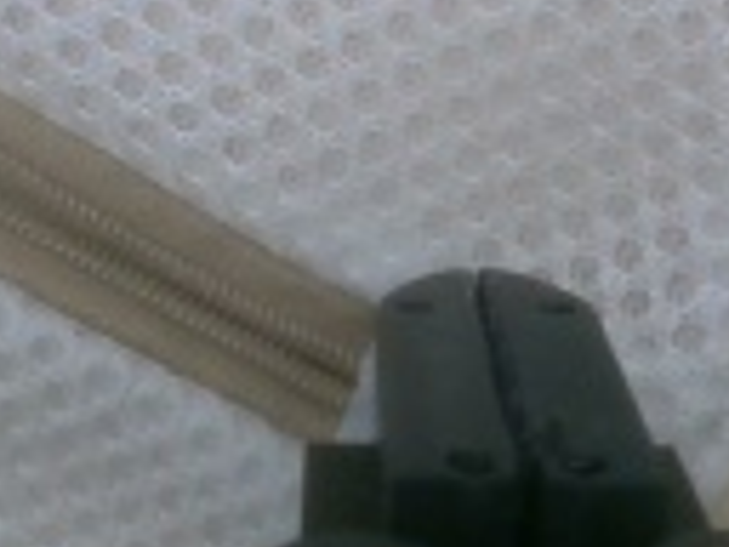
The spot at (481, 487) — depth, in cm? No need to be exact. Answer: Measured from the camera, the spot at (481, 487) is 7 centimeters away.
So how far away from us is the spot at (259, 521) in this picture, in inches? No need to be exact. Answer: The spot at (259, 521) lies at roughly 4 inches from the camera.
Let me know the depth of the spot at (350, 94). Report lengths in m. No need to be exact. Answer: The camera sees the spot at (350, 94) at a depth of 0.11 meters.
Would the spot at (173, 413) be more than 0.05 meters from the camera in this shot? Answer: yep
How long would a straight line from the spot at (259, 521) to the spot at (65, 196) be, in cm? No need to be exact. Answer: The estimated distance from the spot at (65, 196) to the spot at (259, 521) is 3 centimeters.
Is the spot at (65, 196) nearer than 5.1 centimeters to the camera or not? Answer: nope
